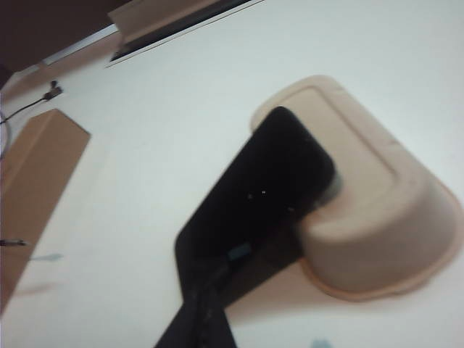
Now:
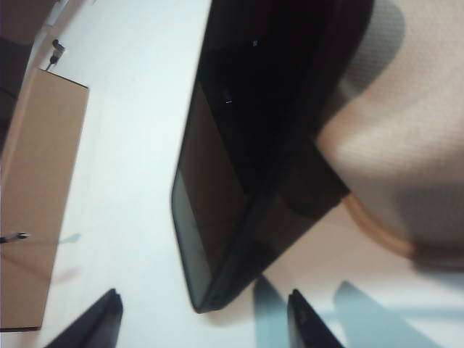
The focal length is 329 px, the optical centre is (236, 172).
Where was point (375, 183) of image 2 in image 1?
[324, 248]
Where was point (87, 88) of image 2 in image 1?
[89, 134]
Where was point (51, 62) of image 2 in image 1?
[44, 98]
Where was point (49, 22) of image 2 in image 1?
[46, 61]
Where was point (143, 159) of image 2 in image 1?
[146, 207]
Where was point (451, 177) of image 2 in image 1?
[353, 251]
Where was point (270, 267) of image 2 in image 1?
[246, 294]
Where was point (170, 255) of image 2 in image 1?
[163, 281]
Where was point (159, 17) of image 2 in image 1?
[178, 107]
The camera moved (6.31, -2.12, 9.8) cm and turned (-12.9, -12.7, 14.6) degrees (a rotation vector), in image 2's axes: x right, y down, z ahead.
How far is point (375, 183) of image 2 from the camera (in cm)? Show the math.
Match in image 1: (324, 248)
Lens distortion: small
Without the rotation = (324, 248) rotated by (12.9, 12.7, -14.6) degrees = (414, 141)
Shift in y = 141 - 183 = -42 px
Pixels from centre = 141 - 172 = -31 px
Depth = (focal length * move down - pixels from centre * move ahead) / shift = (329 * (-2.12) - (-31) * 9.8) / (-42) = (-697.48 - (-303.8)) / (-42) = -393.68 / (-42) = 9.4 cm
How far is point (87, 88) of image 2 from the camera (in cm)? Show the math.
Match in image 1: (89, 134)
Lens distortion: small
Without the rotation = (89, 134) rotated by (12.9, 12.7, -14.6) degrees = (152, 91)
Shift in x = 152 - 87 = 65 px
Pixels from centre = 152 - 236 = -84 px
Depth = (focal length * move right - pixels from centre * move ahead) / shift = (329 * 6.31 - (-84) * 9.8) / 65 = (2075.99 - (-823.2)) / 65 = 2899.19 / 65 = 44.6 cm
